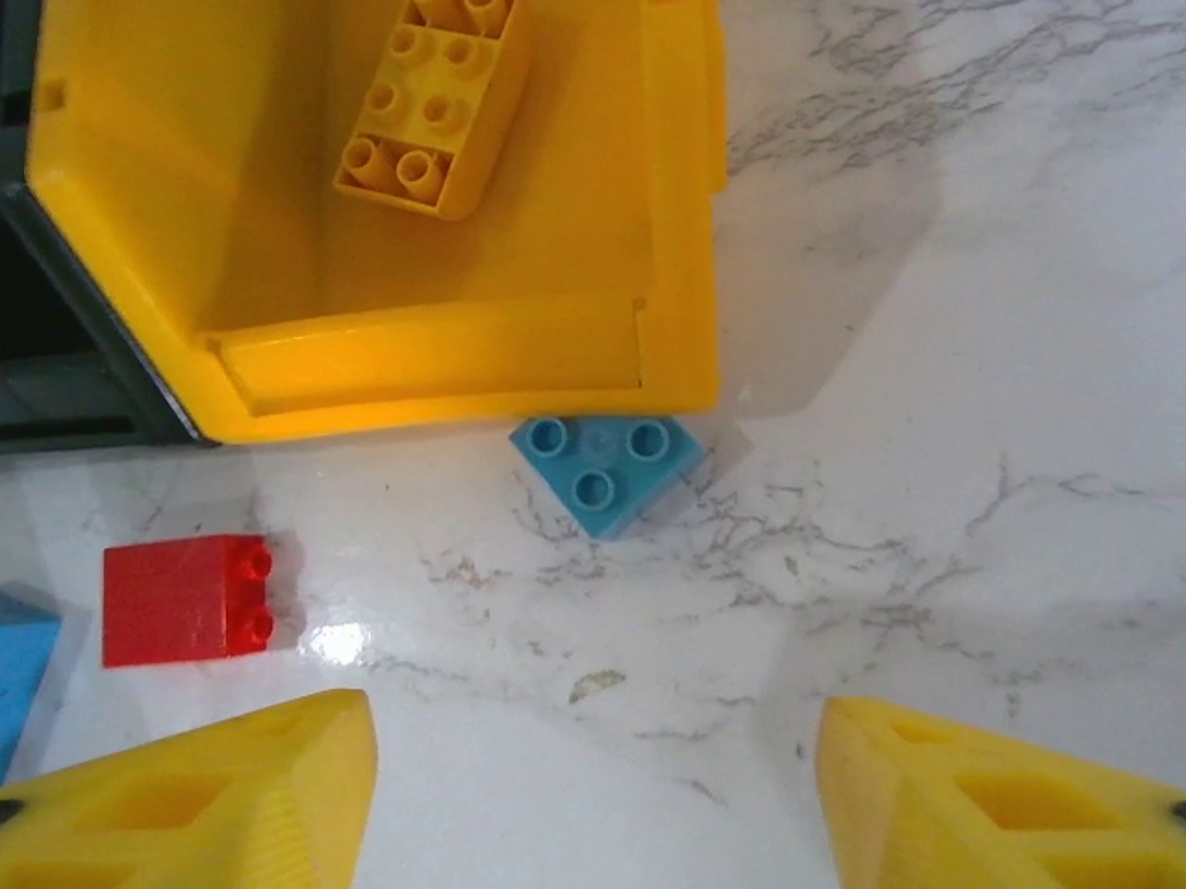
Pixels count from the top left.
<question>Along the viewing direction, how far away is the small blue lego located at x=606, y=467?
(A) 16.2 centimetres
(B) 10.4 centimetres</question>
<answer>A</answer>
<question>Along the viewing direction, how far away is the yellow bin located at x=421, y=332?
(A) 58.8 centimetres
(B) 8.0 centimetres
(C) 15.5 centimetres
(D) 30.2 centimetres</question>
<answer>C</answer>
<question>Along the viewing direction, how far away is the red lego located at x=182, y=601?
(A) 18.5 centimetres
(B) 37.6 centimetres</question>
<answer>A</answer>
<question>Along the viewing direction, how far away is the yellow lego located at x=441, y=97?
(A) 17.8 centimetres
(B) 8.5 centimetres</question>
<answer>A</answer>
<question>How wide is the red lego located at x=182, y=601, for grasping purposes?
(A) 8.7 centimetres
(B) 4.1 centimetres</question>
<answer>B</answer>
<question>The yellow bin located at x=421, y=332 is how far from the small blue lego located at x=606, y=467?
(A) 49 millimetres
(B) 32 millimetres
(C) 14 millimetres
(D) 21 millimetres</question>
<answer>A</answer>
